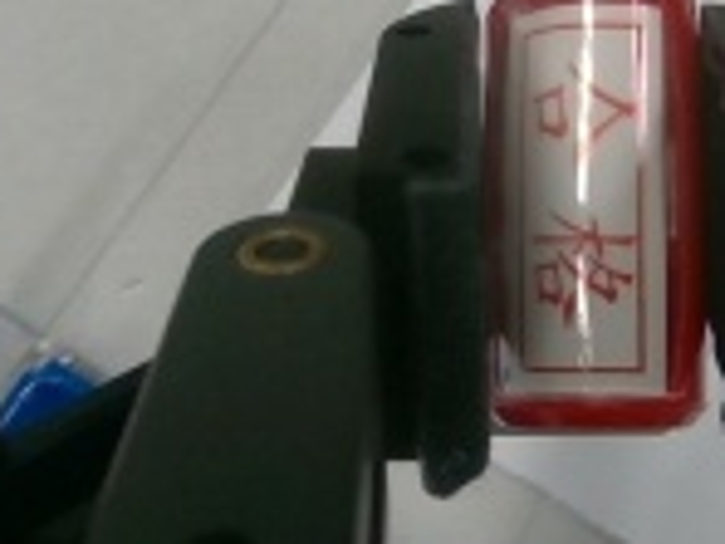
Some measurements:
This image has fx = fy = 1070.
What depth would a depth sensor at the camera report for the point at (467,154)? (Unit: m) 0.086
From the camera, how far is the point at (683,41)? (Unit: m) 0.103
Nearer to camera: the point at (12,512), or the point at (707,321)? point at (12,512)
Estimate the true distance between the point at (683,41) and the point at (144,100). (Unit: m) 0.133
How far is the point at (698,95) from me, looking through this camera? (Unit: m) 0.103
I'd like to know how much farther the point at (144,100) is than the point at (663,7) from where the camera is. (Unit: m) 0.112
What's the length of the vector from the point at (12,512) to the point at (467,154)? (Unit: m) 0.042
